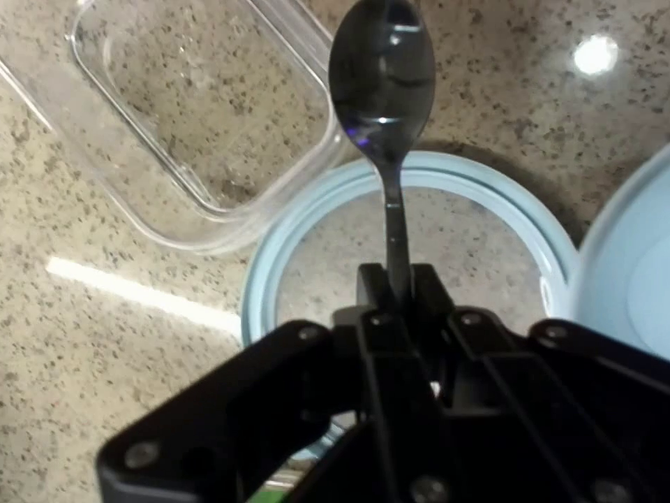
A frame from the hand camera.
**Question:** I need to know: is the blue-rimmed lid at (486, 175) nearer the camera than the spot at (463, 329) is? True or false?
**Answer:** False.

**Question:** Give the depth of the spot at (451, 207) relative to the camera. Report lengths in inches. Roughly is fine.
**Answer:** 11 in.

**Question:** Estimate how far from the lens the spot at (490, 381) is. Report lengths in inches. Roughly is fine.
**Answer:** 4 in.

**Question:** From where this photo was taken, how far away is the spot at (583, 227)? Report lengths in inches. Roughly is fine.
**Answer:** 11 in.

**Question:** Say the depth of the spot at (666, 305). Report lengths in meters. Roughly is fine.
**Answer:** 0.27 m.

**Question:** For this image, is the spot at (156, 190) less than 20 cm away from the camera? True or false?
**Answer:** False.

